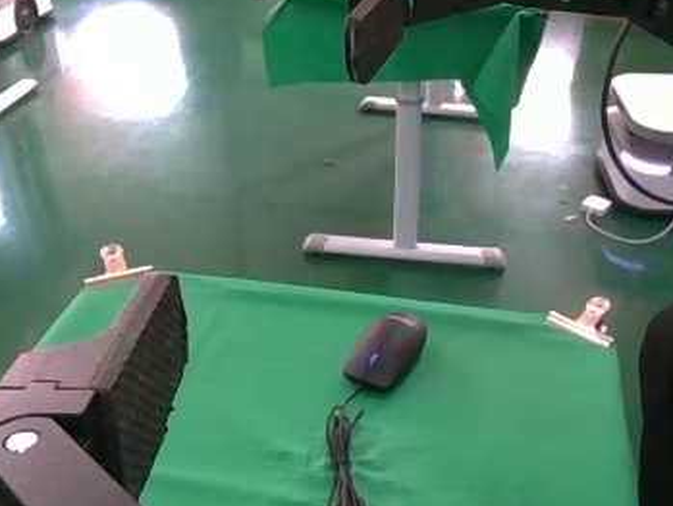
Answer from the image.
In three-dimensional space, how far apart are the black mouse near (x=384, y=350) and the spot at (x=643, y=296)? Tell me briefly.
Answer: Somewhere around 1.74m.
Is the camera more than 3m away from the spot at (x=643, y=296)? Write 1 for yes and 0 for no.
Answer: 0
Let me know the depth of the black mouse near (x=384, y=350). Answer in a sentence.
Answer: I'd say 0.91m.
Distance of the spot at (x=473, y=263) relative to the spot at (x=450, y=279)? Answer in a sentence.
Answer: That's roughly 0.11m.
What distance is the spot at (x=473, y=263) from the camera at? Tell me briefly.
Answer: 2.55m from the camera.
